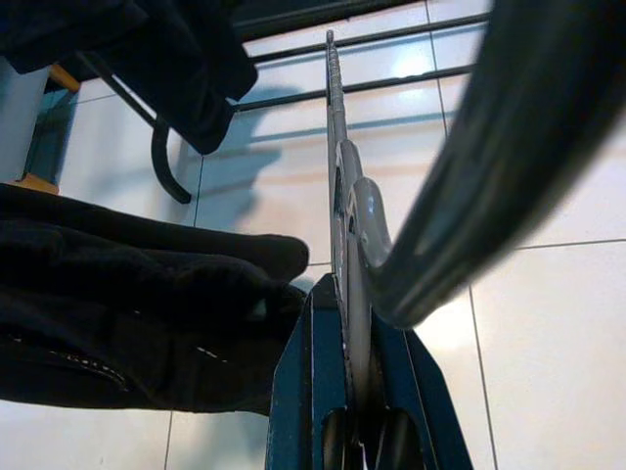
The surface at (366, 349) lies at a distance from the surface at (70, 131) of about 1266 mm.
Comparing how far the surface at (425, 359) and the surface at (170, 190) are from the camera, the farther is the surface at (170, 190).
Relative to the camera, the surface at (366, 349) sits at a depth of 74 mm.
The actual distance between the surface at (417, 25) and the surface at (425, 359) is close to 966 mm.
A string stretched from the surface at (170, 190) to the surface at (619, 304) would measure 848 mm.
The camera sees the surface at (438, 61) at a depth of 850 mm.
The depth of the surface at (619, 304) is 623 mm.
